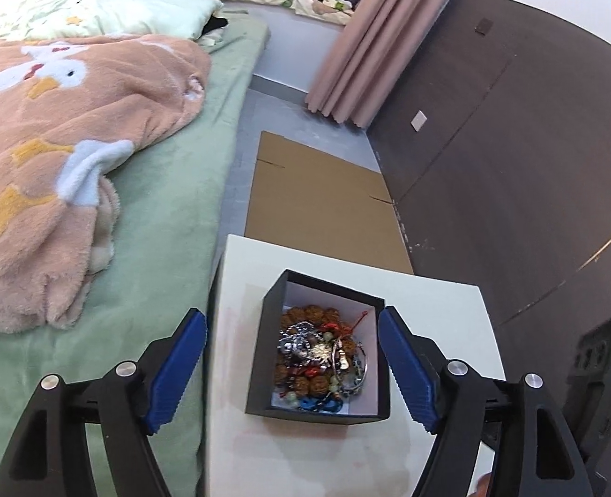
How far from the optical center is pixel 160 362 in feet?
0.25

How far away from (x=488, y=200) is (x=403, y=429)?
34.07 inches

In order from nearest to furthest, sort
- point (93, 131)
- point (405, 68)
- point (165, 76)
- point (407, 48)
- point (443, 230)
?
point (93, 131) → point (165, 76) → point (443, 230) → point (407, 48) → point (405, 68)

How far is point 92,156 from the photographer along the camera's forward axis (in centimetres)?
20.5

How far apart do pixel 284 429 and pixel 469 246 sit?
916 millimetres

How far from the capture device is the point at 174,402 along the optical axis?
74 mm

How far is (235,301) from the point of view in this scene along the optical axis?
268 millimetres

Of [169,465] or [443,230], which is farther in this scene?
[443,230]

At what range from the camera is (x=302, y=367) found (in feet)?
0.75

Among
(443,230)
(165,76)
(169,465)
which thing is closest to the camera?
(169,465)

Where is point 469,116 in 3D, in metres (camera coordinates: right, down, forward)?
(0.684, -0.530, 0.952)

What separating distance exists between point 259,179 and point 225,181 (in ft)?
2.37

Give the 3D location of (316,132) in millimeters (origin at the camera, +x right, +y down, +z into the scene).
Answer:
(63, -640, 1502)

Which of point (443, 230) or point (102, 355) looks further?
point (443, 230)

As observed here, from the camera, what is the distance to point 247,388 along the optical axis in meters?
0.22

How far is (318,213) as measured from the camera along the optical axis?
1.11 metres

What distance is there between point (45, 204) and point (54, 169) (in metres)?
0.04

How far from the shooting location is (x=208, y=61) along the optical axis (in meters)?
0.46

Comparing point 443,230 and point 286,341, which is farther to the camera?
point 443,230

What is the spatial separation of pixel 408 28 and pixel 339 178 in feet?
3.16

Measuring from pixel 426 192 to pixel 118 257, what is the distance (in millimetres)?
1195

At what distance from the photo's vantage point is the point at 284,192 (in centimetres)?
109.5

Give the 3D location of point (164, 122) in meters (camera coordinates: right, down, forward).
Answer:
(-0.203, -0.181, 0.351)
